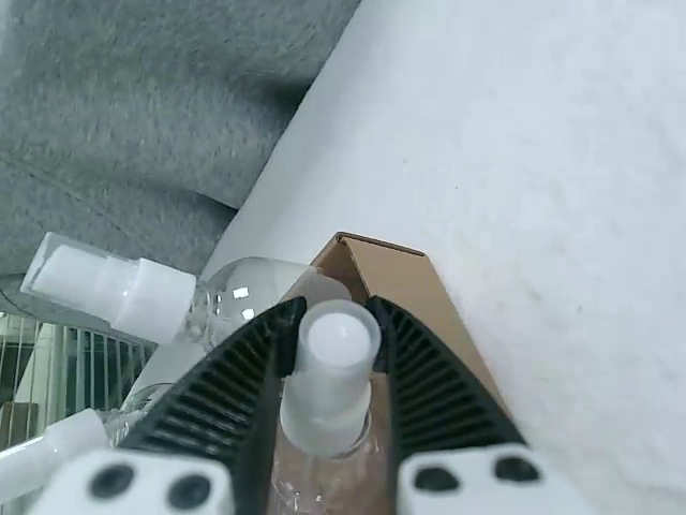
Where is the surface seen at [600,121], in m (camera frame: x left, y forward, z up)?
(-0.089, 0.174, 0.049)

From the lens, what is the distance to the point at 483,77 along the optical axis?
222mm

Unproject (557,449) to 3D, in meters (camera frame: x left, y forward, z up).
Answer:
(-0.069, 0.163, -0.064)

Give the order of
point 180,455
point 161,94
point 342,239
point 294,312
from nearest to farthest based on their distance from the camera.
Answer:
point 180,455, point 294,312, point 342,239, point 161,94

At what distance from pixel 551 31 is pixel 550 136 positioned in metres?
0.05

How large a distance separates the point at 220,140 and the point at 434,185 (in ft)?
0.67

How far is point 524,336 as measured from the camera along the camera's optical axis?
0.590 ft

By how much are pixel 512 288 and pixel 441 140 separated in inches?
3.39

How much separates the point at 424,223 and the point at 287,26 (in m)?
0.19

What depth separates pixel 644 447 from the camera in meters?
0.14

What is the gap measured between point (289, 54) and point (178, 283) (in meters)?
0.25

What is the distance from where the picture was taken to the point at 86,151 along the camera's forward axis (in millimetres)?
340

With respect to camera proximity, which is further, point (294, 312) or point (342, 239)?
point (342, 239)

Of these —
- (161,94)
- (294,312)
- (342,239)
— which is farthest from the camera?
(161,94)

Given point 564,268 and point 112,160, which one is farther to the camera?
point 112,160

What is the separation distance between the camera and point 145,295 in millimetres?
140

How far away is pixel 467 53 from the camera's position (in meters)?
0.23

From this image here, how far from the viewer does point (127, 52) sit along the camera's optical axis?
0.31 m

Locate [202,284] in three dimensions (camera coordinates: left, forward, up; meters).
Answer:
(0.048, 0.154, -0.009)

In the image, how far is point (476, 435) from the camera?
0.09 metres

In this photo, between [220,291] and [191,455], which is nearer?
[191,455]

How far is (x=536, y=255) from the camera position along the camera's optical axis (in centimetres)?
18.3

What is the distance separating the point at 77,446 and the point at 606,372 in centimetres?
19.4
